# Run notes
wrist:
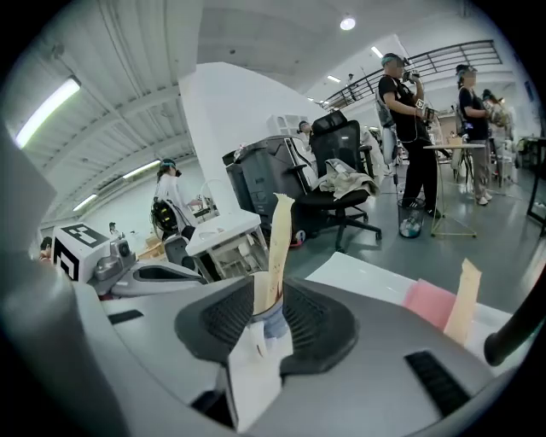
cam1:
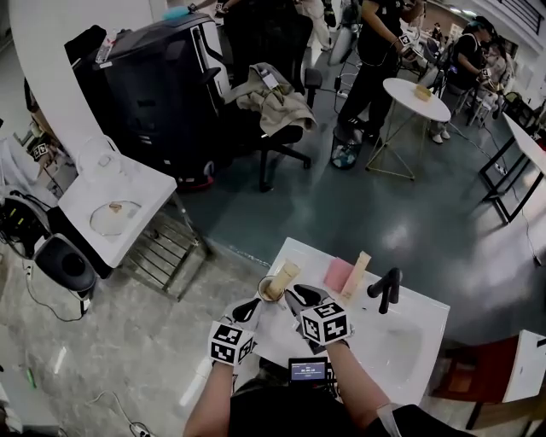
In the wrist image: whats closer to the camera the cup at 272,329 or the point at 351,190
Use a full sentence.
Of the cup at 272,329 and the point at 351,190, the one in front from the camera's view is the cup at 272,329.
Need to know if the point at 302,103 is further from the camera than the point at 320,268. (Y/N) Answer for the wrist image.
Y
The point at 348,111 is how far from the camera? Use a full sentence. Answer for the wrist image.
The depth of the point at 348,111 is 409 cm.
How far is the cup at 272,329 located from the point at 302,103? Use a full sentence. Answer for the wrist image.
Between the cup at 272,329 and the point at 302,103, the distance is 408 cm.
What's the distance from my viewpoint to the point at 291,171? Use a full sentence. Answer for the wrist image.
The image puts the point at 291,171 at a depth of 114 cm.
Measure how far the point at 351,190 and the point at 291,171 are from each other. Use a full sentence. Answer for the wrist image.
The distance from the point at 351,190 to the point at 291,171 is 56 cm.
